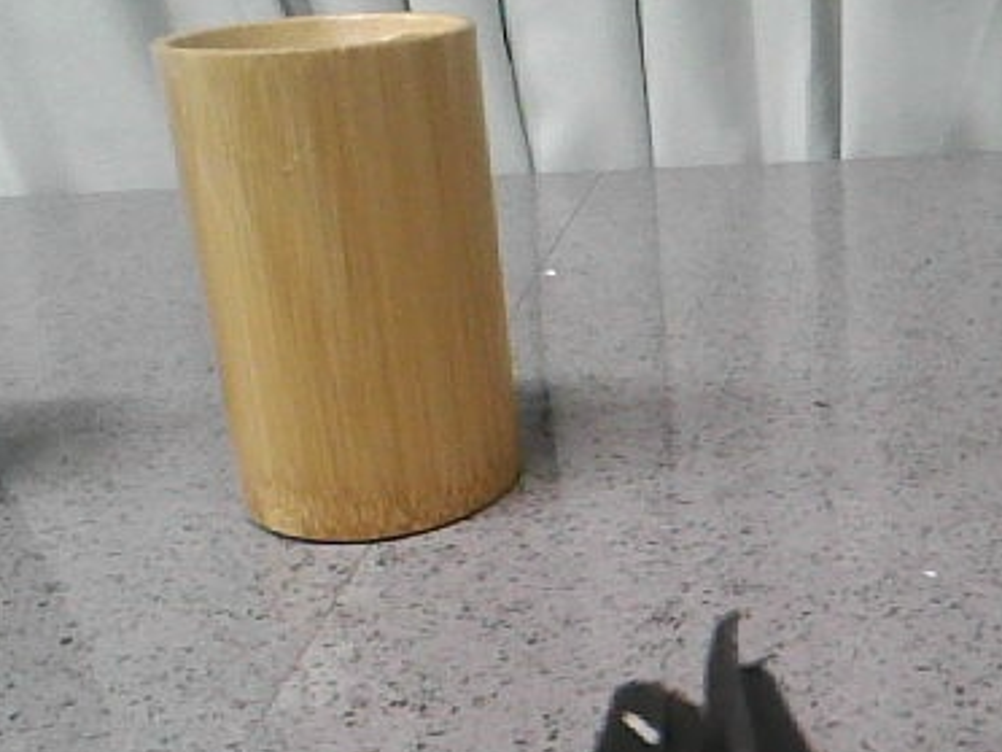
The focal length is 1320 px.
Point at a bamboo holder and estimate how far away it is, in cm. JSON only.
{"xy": [324, 130], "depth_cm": 31.8}
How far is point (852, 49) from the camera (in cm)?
73.1
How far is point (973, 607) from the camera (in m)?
0.310
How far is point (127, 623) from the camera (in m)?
0.330
